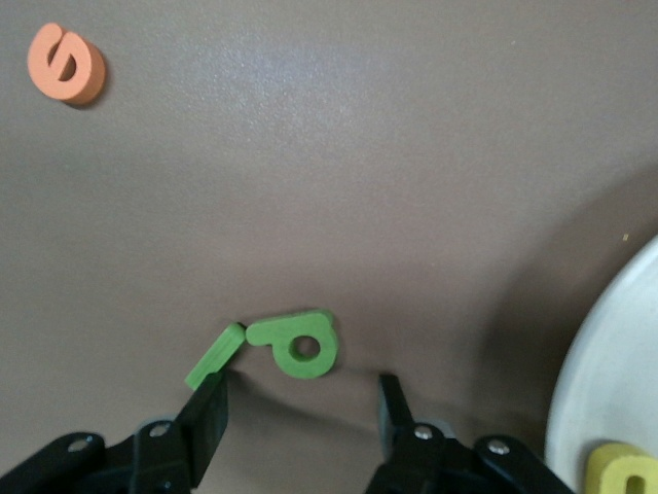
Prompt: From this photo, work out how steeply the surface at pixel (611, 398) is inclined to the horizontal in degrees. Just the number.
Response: 13

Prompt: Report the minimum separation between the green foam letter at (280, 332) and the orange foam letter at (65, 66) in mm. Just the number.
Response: 105

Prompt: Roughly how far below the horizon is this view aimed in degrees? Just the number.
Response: 81

